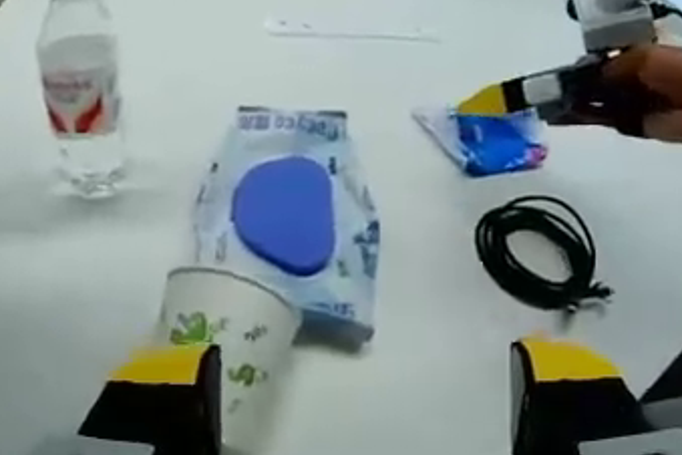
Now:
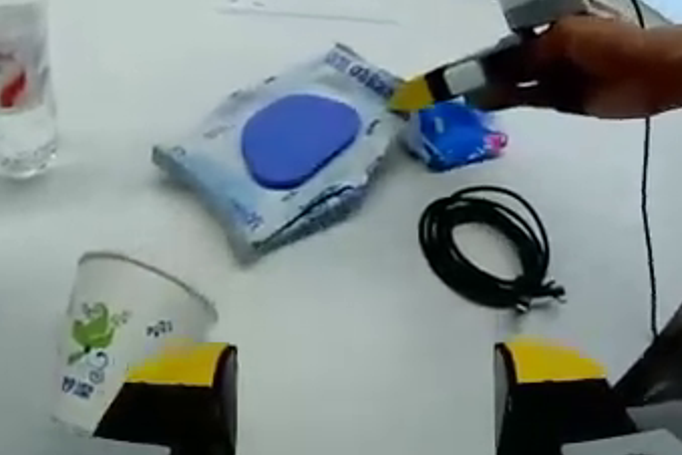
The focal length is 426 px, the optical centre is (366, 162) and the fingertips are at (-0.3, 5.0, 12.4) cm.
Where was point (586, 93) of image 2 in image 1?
[647, 115]
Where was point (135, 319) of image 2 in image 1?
[233, 325]
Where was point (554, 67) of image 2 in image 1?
[622, 85]
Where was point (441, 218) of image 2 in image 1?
[496, 226]
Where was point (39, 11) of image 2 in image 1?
[111, 40]
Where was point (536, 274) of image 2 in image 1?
[584, 276]
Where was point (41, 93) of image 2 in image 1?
[115, 119]
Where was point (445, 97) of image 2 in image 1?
[519, 106]
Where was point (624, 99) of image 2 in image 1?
out of view
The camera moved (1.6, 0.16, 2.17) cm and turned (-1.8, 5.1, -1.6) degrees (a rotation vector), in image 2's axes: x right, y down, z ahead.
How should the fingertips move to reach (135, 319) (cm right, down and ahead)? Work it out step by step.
In image 1: (233, 325)
Lens distortion: too large to triangulate
Estimated depth ≈ 14.6 cm
Right of the camera ≈ -9.4 cm
Down from the camera ≈ 6.4 cm
Offset = (right, down, depth) - fingertips = (-9.4, 6.4, 14.6) - (-0.3, 5.0, 12.4) = (-9.1, 1.4, 2.2) cm
Between the fingers? no
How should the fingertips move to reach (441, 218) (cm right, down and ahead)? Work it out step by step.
In image 1: (496, 226)
Lens distortion: too large to triangulate
Estimated depth ≈ 32.5 cm
Right of the camera = (x - centre x) · depth / focal length = (441 - 366) · 32.5 / 426 = 5.7 cm
Down from the camera = (y - centre y) · depth / focal length = (218 - 162) · 32.5 / 426 = 4.3 cm
Offset = (right, down, depth) - fingertips = (5.7, 4.3, 32.5) - (-0.3, 5.0, 12.4) = (6.0, -0.7, 20.1) cm
Between the fingers? no
